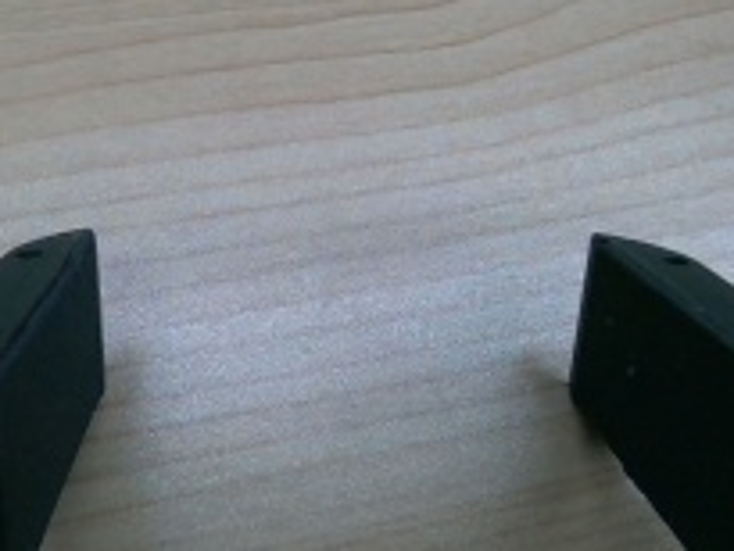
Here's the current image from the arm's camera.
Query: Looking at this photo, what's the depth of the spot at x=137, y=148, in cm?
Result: around 12.3 cm
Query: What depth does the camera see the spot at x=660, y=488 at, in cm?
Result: around 8.2 cm
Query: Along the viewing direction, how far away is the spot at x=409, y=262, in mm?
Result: around 119 mm
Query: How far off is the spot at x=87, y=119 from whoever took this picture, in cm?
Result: around 12.4 cm
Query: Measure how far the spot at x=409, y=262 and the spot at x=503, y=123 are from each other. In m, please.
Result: around 0.032 m
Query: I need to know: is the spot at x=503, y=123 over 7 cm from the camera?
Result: yes
